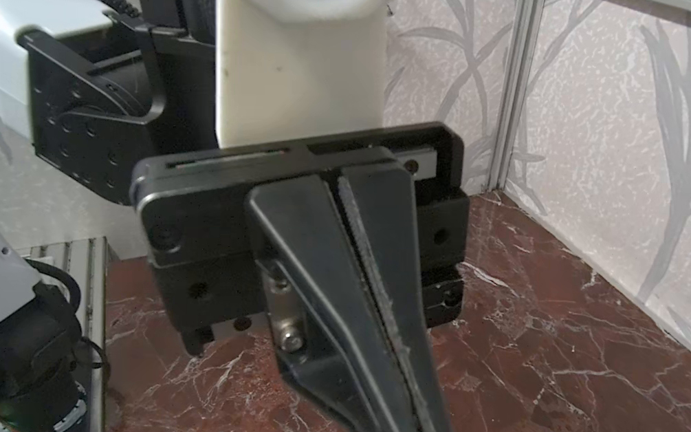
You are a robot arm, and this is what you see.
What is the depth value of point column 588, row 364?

The camera is 55.1 centimetres from point column 588, row 364.

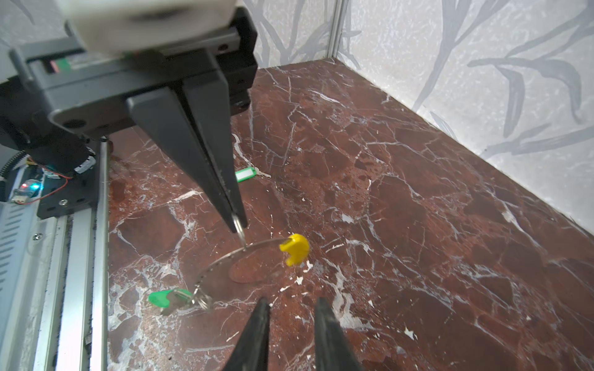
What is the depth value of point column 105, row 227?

The camera is 30.8 centimetres from point column 105, row 227.

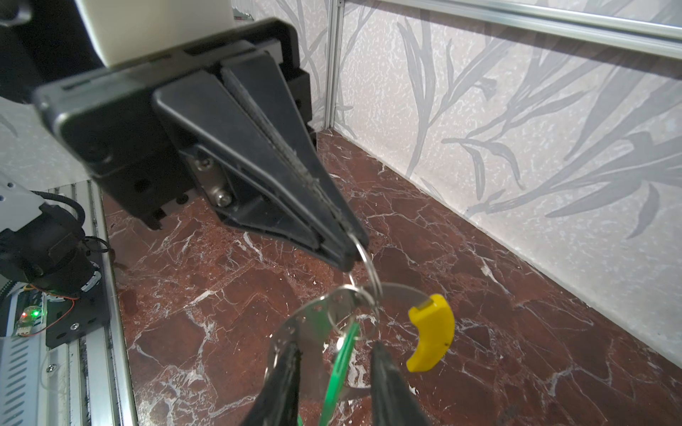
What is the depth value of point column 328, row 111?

The camera is 92.3 centimetres from point column 328, row 111.

